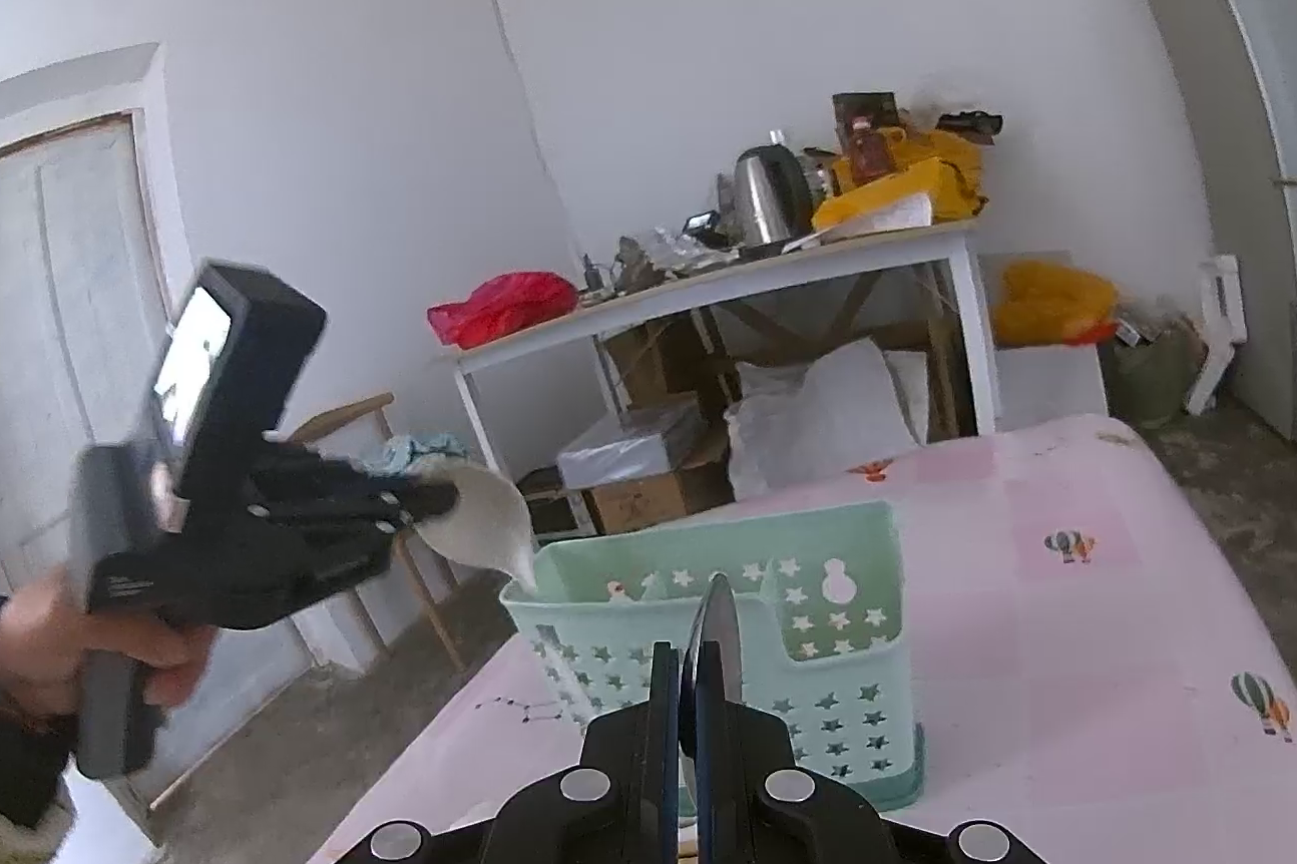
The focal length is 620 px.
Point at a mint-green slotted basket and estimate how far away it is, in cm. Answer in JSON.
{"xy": [840, 688], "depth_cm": 22.5}
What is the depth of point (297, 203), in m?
1.32
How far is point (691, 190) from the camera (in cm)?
197.9
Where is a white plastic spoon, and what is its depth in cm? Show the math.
Position in the image: (489, 527)
Opposite edges: (463, 565), (493, 470)
Apparent size = √((493 − 463)² + (565 − 470)²) = 100 px
Actual size ≈ 4.7 cm
Depth = focal length × actual size ÷ apparent size = 620 × 4.7 ÷ 100 = 29.1 cm
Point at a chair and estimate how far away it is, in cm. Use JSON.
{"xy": [365, 406], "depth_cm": 148.1}
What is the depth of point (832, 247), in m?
0.81
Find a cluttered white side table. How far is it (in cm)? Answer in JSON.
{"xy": [730, 287], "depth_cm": 92.9}
